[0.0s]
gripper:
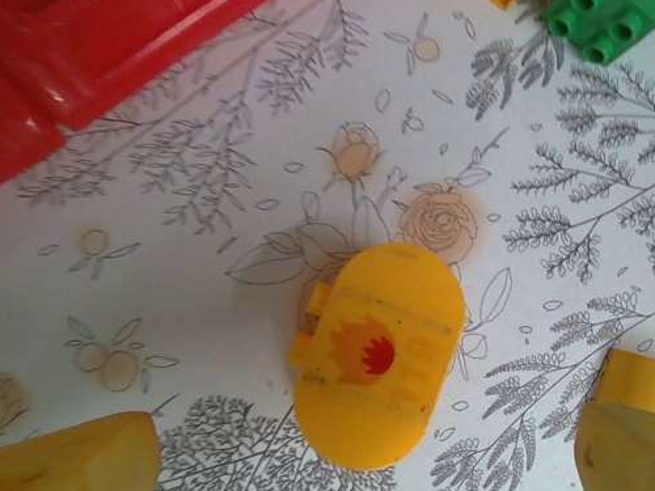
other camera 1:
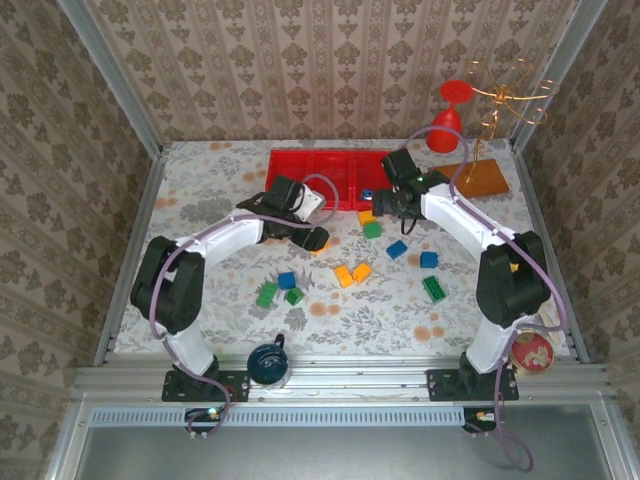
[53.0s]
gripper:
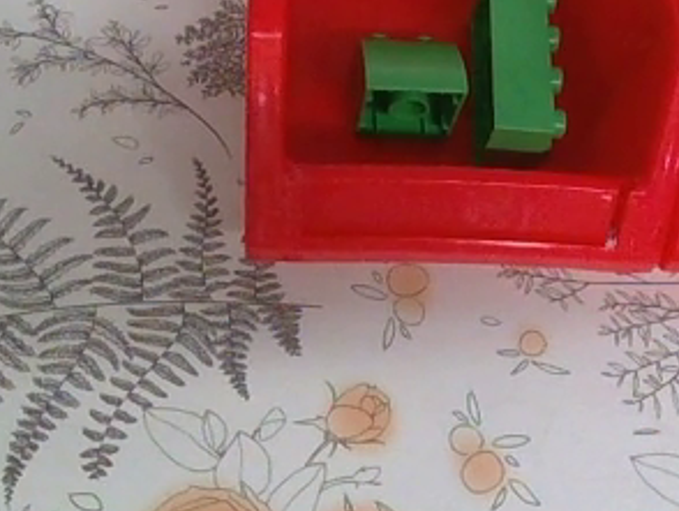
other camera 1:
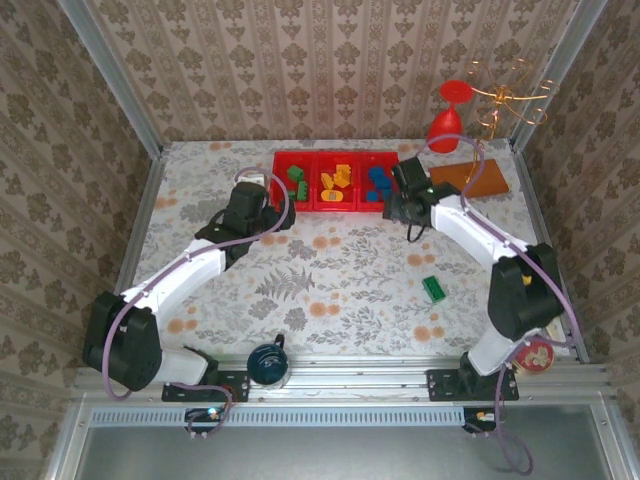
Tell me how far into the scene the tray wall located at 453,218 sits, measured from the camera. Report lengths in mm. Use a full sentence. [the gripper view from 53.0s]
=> The distance between the lens and the tray wall located at 453,218 is 252 mm.
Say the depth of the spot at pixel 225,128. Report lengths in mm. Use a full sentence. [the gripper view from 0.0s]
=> The depth of the spot at pixel 225,128 is 177 mm.
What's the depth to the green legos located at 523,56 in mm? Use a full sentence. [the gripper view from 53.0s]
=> The green legos located at 523,56 has a depth from the camera of 276 mm.
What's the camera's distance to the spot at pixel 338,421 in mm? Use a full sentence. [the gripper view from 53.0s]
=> Looking through the camera, the spot at pixel 338,421 is about 264 mm away.
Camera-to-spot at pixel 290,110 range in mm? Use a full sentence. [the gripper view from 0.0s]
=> The range from the camera to the spot at pixel 290,110 is 178 mm.
